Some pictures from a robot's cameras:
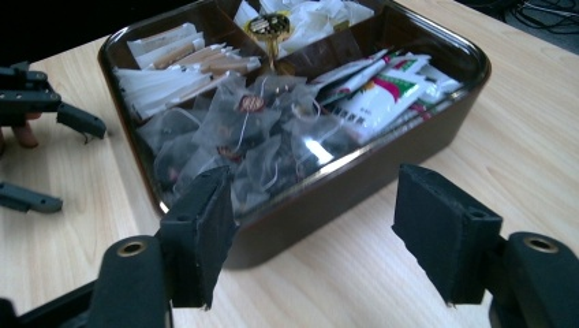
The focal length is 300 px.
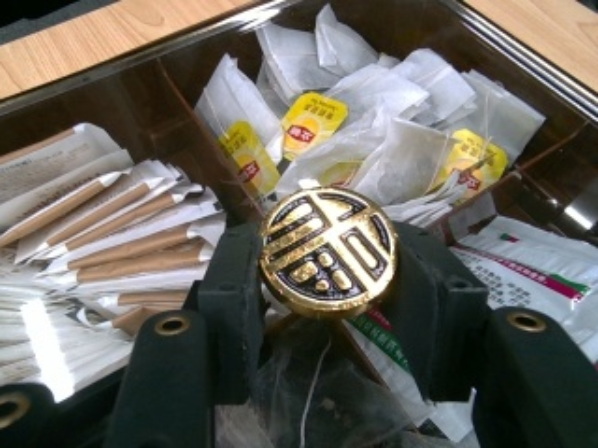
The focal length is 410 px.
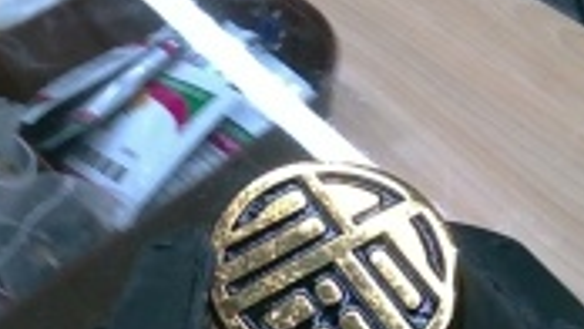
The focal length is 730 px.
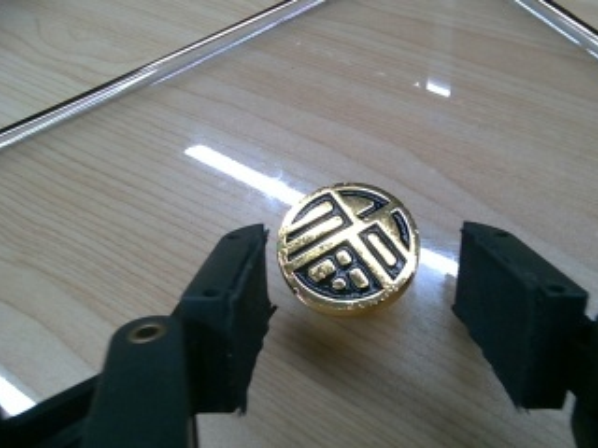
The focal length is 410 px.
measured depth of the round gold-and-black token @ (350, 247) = 0.09 m
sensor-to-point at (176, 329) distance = 0.06 m
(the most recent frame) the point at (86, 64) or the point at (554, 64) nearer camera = the point at (554, 64)
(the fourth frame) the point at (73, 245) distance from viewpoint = 0.14 m
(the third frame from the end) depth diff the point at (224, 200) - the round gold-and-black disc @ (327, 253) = 0.06 m
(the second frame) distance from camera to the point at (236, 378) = 0.07 m
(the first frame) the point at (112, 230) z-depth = 0.23 m
